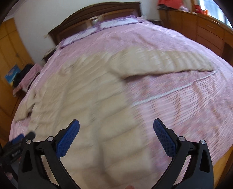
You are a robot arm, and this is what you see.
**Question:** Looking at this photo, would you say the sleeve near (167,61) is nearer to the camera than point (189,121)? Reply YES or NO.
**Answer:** NO

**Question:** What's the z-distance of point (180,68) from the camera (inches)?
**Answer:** 9.4 in

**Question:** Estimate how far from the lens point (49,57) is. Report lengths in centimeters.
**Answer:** 137.3 cm

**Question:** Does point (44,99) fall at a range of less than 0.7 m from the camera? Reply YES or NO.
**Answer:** YES

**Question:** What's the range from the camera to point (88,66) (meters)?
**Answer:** 0.343 m

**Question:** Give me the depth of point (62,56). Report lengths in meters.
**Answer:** 0.745 m

